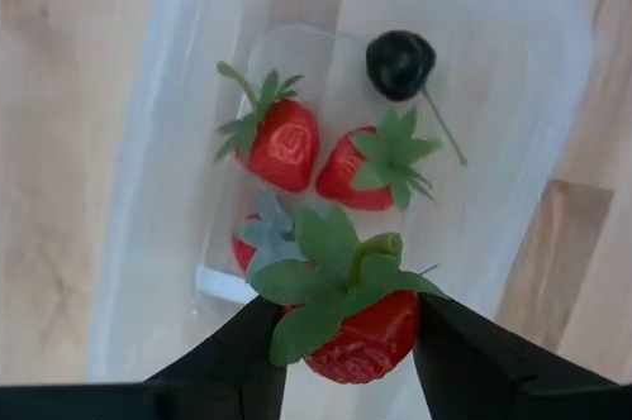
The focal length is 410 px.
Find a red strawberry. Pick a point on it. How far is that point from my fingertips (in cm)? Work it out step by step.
Where the fingertips would meet: pixel (347, 303), depth ≈ 11.0 cm
Red strawberry: pixel (371, 343), depth ≈ 8.6 cm
Forward = object depth − fingertip depth = 8.6 − 11.0 = -2.4 cm
Right of the fingertips ≈ 0.3 cm
Down from the fingertips ≈ 0.4 cm
Distance = √(forward² + right² + down²) = √((-2.4)² + 0.3² + 0.4²) = 2.5 cm
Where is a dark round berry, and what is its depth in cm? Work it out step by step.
Pixel: (402, 57)
Edge pixels: (376, 39), (422, 86)
Span in the image = √((422 − 376)² + (86 − 39)²) = 66 px
Actual span ≈ 2.4 cm
Distance from the camera = focal length × actual span ÷ span in the image = 410 × 2.4 ÷ 66 = 14.9 cm
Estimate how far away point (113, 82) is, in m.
0.165
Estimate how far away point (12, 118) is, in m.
0.169
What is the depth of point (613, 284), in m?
0.181
